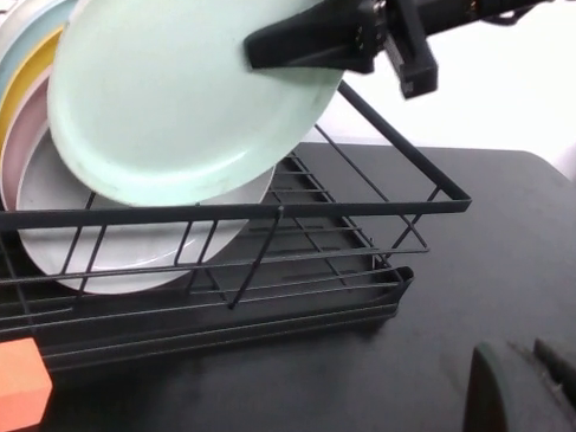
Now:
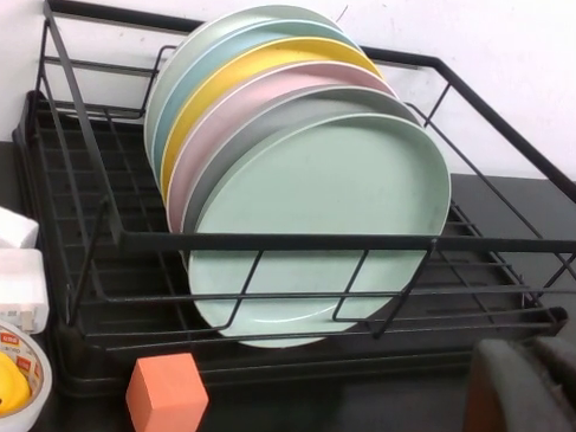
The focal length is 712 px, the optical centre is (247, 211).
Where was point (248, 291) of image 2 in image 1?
[94, 269]
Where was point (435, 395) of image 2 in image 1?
[290, 359]
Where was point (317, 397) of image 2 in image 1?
[172, 371]
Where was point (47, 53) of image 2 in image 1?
out of view
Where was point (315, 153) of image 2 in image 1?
[158, 122]
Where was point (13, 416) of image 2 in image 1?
out of view
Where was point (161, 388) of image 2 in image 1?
out of view
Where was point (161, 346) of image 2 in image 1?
out of view
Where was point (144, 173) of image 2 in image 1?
out of view
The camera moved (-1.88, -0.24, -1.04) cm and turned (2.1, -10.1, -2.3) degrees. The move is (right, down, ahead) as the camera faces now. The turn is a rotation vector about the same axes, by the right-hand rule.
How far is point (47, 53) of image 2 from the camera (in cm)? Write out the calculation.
Same point in image 1: out of view, so can't triangulate
Depth by eye ≈ 62.6 cm
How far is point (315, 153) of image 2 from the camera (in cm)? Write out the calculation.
Same point in image 1: (158, 122)
Lens distortion: small
Without the rotation = (158, 122) rotated by (-2.1, 10.1, 2.3) degrees = (287, 148)
Shift in x = 287 - 315 = -28 px
Pixels from centre = 287 - 247 = 40 px
Depth = (focal length · move right - pixels from centre · move ahead) / shift = (712 · (-1.88) - 40 · (-1.04)) / (-28) = (-1338.56 - (-41.6)) / (-28) = -1296.96 / (-28) = 46.3 cm
